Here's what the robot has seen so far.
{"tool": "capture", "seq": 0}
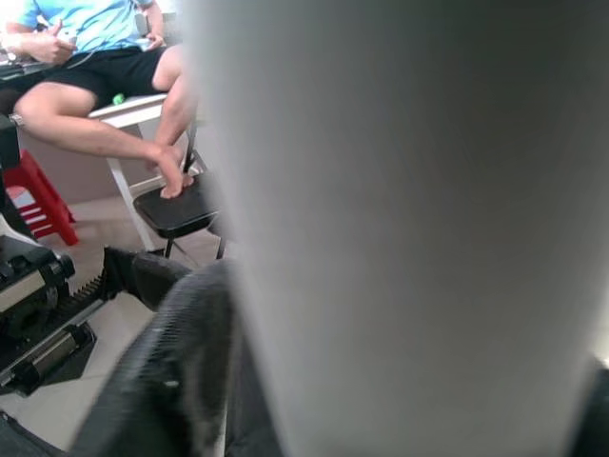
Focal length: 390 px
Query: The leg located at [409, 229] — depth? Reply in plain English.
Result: I'd say 5.0 centimeters.
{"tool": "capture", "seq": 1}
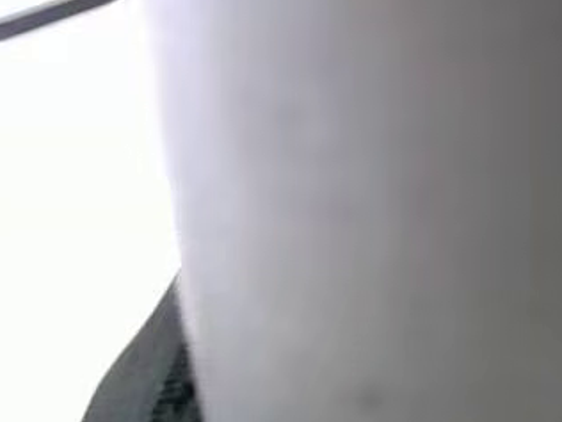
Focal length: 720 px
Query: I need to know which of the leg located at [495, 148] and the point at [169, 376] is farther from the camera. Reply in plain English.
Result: That would be the point at [169, 376].
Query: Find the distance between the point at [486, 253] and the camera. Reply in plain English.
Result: Roughly 4.9 centimeters.
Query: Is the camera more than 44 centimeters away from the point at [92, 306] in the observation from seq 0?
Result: No.
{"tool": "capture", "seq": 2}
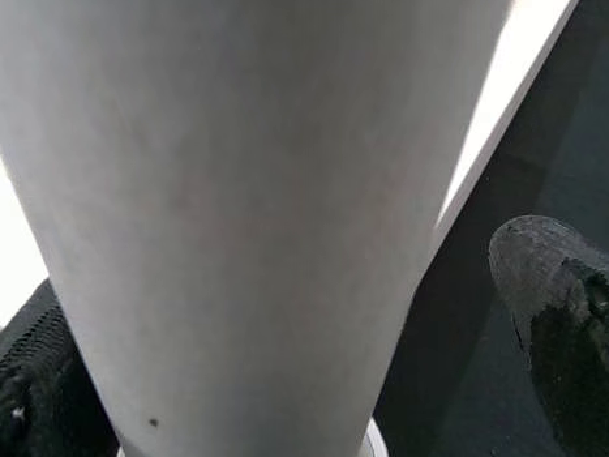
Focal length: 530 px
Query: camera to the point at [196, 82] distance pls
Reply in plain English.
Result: It's roughly 4.3 centimeters from the lens.
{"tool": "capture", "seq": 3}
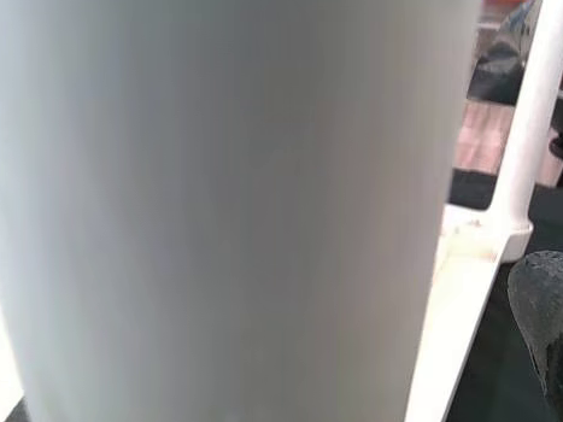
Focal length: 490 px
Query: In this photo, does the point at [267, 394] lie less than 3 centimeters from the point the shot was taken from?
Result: No.
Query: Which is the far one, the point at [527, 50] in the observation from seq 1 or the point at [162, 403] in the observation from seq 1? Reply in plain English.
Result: Farther: the point at [162, 403] in the observation from seq 1
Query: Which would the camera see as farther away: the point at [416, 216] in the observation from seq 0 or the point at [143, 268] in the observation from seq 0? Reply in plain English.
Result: The point at [143, 268] in the observation from seq 0 lies farther out.
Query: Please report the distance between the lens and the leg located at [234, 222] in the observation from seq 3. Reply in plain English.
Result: Roughly 5.0 centimeters from the viewpoint.
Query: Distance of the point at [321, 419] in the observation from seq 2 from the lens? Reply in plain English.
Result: Its depth is about 6.3 centimeters.
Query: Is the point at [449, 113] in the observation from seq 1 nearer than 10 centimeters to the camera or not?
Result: Yes.
